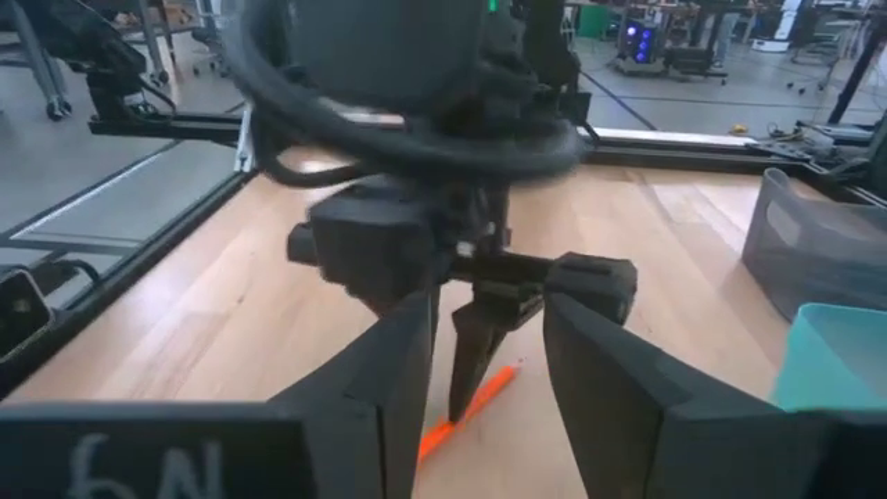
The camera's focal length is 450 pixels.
### Move the jaws to point at the orange pencil at (441,431): how far each way? A rough figure will do.
Left: 11 mm / down: 127 mm.

### Quick check: fingertips to the orange pencil at (441,431), along the approach axis, how far? A rough figure will do.
Approximately 100 mm.

